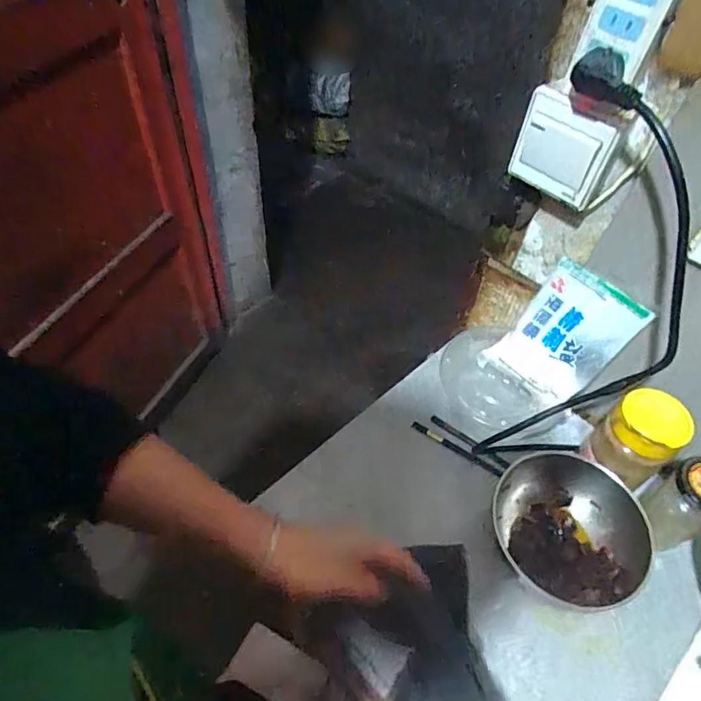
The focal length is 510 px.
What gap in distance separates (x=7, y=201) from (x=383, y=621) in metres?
0.85

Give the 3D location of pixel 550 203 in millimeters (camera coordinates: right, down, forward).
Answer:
(206, -152, 530)

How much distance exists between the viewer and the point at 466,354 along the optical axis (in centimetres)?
60.9

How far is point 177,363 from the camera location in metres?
1.43

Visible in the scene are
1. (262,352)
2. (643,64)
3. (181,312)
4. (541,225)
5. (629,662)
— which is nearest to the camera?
(643,64)

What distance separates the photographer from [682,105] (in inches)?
15.84

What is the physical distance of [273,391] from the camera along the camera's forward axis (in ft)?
4.68

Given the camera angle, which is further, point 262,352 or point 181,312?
point 262,352

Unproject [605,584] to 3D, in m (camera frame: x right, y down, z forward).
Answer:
(0.234, 0.215, 0.471)

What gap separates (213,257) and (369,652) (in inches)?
45.31

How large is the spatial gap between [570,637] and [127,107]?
0.91 m

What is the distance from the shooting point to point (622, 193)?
475mm

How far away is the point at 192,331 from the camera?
1.41 meters

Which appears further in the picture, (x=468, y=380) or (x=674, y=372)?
(x=468, y=380)

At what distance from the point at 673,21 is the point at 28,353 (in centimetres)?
124.7

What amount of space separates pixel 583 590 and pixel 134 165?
2.993 feet

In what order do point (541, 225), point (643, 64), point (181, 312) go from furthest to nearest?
point (181, 312), point (541, 225), point (643, 64)

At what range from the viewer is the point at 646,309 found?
50.4 cm

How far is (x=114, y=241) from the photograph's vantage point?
1.00 metres

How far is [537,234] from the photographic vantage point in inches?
22.40

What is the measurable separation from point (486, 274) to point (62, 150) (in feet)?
2.21

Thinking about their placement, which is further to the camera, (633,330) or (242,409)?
(242,409)

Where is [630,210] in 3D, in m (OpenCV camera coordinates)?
(0.261, -0.131, 0.479)
